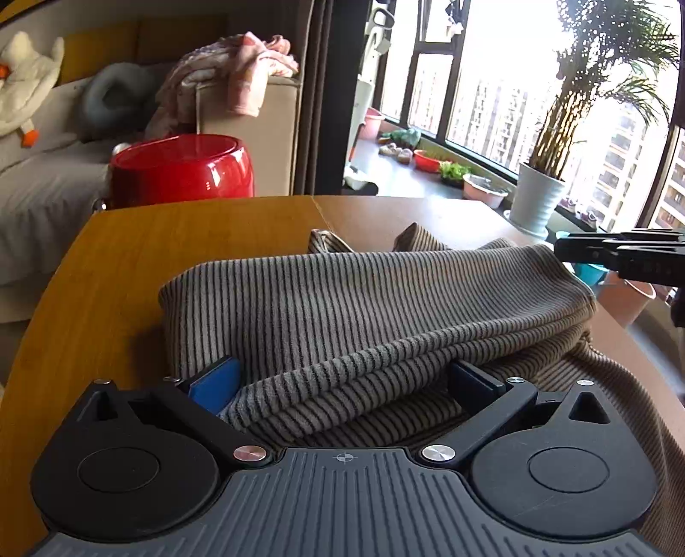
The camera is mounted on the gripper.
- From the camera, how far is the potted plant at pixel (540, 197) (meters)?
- 1.487 m.
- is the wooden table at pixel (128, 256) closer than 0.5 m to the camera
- Yep.
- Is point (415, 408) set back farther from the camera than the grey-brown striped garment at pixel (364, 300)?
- Nope.
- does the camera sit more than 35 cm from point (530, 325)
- Nope.
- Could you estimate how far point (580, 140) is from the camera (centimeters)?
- 134.0 cm.
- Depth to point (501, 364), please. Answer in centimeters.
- 14.7 cm.
